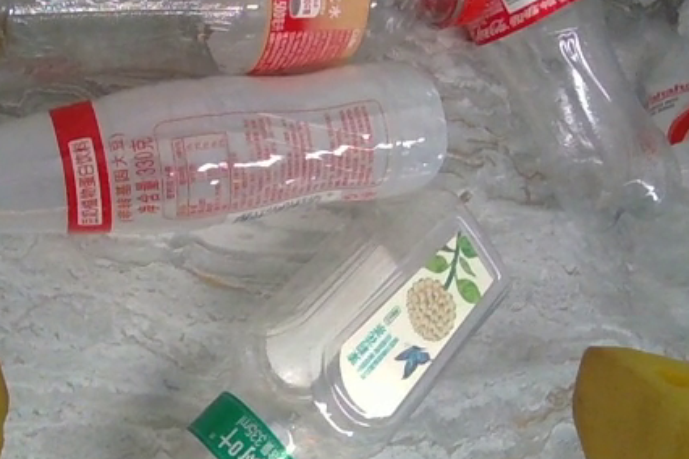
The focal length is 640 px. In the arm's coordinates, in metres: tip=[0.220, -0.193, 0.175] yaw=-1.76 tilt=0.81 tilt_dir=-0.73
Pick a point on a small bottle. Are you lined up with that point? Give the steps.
Small bottle: at (190, 154)
Going straight down, the gripper lands at: (79, 331)
Offset right in the picture ≈ 0.021 m
Offset up in the picture ≈ 0.058 m
Picture right, in the arm's axes = (cos(yaw), sin(yaw)) = (cos(-1.76), sin(-1.76)) = (-0.188, -0.982)
Picture up, in the arm's axes = (-sin(yaw), cos(yaw)) = (0.982, -0.188)
Move = offset right × picture right + offset up × picture up = 0.021 × (-0.188, -0.982) + 0.058 × (0.982, -0.188) = (0.053, -0.032) m
Target = tip + move = (0.220, -0.193) + (0.053, -0.032) = (0.273, -0.225) m
Distance to move = √(0.053² + (-0.032)²) = 0.062 m
Lined up (within 0.02 m)? 0.062 ≥ 0.02, so no
